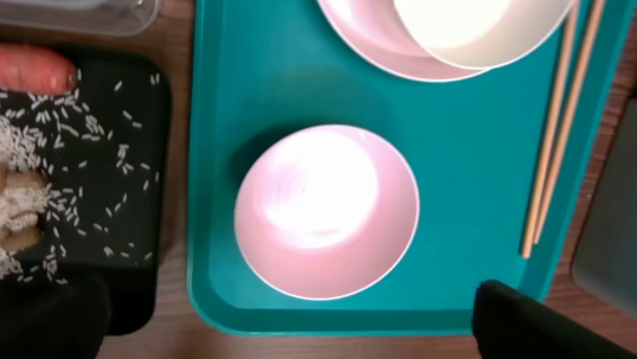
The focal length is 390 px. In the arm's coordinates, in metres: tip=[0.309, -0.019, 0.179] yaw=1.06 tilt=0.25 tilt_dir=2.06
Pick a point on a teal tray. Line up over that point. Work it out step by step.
Teal tray: at (282, 79)
Going straight down, the gripper lands at: (255, 144)
Gap right in the image ≈ 0.020 m
Gap up in the image ≈ 0.044 m
Image right, in the arm's axes = (cos(yaw), sin(yaw)) = (cos(1.06), sin(1.06)) = (0.489, 0.872)
Image up, in the arm's axes = (-sin(yaw), cos(yaw)) = (-0.872, 0.489)
Move = gap right · image right + gap up · image up = 0.020 · (0.489, 0.872) + 0.044 · (-0.872, 0.489) = (-0.029, 0.039) m
Goal = tip + move = (0.309, -0.019) + (-0.029, 0.039) = (0.280, 0.020) m
Distance to move = √((-0.029)² + 0.039²) = 0.049 m
Lined up before the move (within 0.02 m)? 0.049 ≥ 0.02, so no
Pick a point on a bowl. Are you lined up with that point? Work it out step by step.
Bowl: at (327, 212)
Going straight down, the gripper lands at: (255, 144)
Gap right in the image ≈ 0.053 m
Gap up in the image ≈ -0.053 m
Image right, in the arm's axes = (cos(yaw), sin(yaw)) = (cos(1.06), sin(1.06)) = (0.489, 0.872)
Image up, in the arm's axes = (-sin(yaw), cos(yaw)) = (-0.872, 0.489)
Move = gap right · image right + gap up · image up = 0.053 · (0.489, 0.872) + (-0.053) · (-0.872, 0.489) = (0.072, 0.020) m
Goal = tip + move = (0.309, -0.019) + (0.072, 0.020) = (0.381, 0.001) m
Distance to move = √(0.072² + 0.020²) = 0.075 m
Lined up (within 0.02 m)? 0.075 ≥ 0.02, so no
